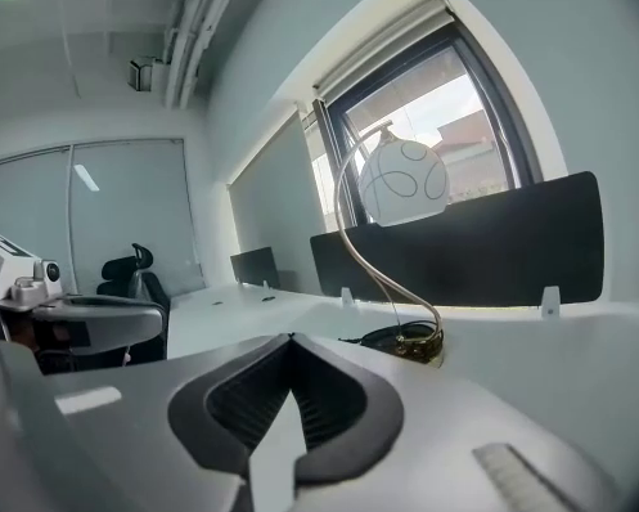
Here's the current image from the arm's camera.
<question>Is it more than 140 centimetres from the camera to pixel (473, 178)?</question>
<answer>No</answer>
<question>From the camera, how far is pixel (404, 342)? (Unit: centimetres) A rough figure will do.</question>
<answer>Approximately 33 centimetres</answer>
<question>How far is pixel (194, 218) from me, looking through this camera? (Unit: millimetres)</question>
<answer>Approximately 1585 millimetres</answer>
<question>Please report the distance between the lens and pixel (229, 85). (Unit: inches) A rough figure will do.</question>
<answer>Approximately 43 inches</answer>
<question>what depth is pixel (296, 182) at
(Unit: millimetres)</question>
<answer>Approximately 1027 millimetres</answer>
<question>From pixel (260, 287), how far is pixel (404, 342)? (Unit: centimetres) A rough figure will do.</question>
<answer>Approximately 107 centimetres</answer>
